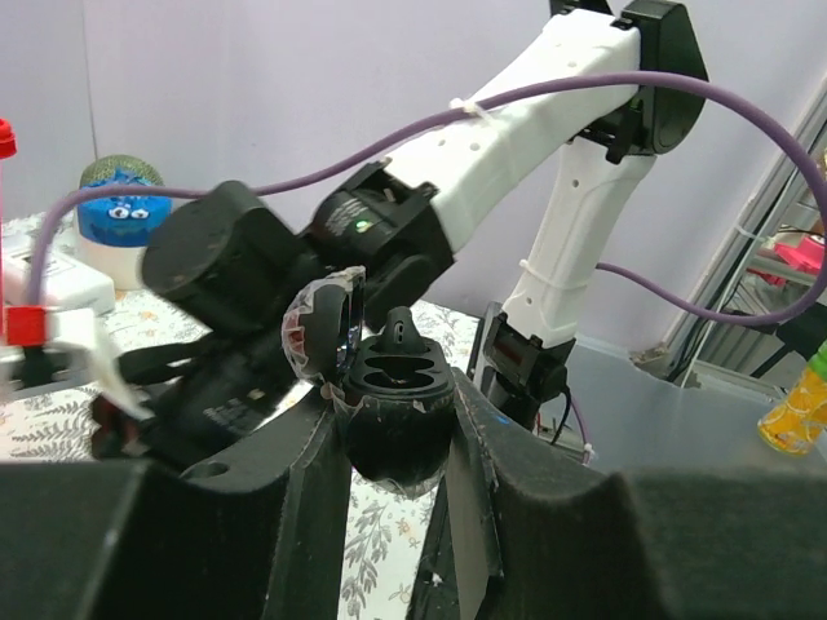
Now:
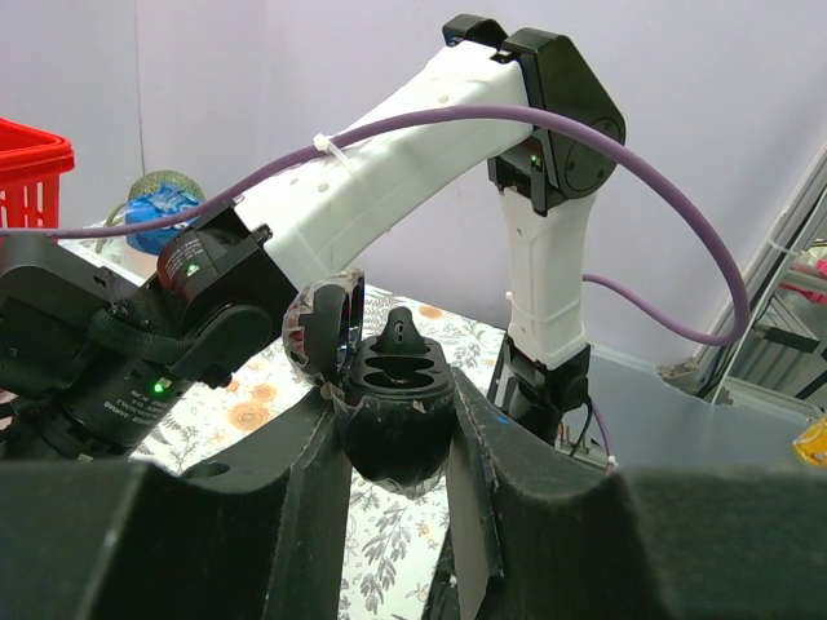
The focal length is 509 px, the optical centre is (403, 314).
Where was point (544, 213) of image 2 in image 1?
moved
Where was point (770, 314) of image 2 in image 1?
[734, 298]
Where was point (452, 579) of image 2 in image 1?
[435, 578]
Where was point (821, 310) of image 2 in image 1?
[778, 292]
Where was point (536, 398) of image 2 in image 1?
[515, 389]
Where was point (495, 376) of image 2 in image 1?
[470, 365]
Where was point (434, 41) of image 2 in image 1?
[404, 21]
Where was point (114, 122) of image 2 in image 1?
[61, 102]
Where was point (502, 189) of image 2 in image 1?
moved
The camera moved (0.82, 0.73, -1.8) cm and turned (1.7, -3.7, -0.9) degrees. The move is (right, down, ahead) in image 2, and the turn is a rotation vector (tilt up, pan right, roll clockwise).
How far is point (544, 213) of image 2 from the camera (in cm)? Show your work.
Same point in image 1: it moved, so can't triangulate
Depth ≈ 36.9 cm
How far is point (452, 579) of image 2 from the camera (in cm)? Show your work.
Same point in image 1: (435, 578)
Lens distortion: small
Corrected for the turn = (435, 578) rotated by (-1.7, 3.7, 0.9) degrees = (465, 600)
Parallax in y = 600 − 579 = 21 px
Pixels from centre = 600 − 314 = 286 px
Depth = (focal length × move down − pixels from centre × move ahead) ÷ parallax = (509 × 0.73 − 286 × (-1.8)) ÷ 21 = (371.57 − (-514.8)) ÷ 21 = 886.37 ÷ 21 = 42.2 cm
